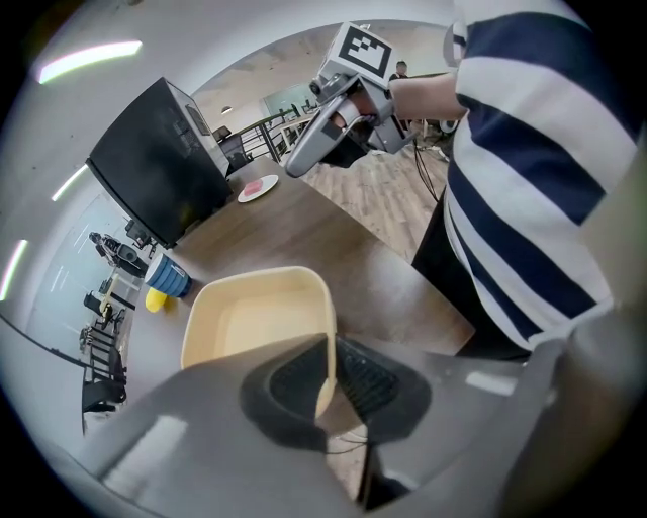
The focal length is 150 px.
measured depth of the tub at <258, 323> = 6.4 inches
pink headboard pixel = Not found
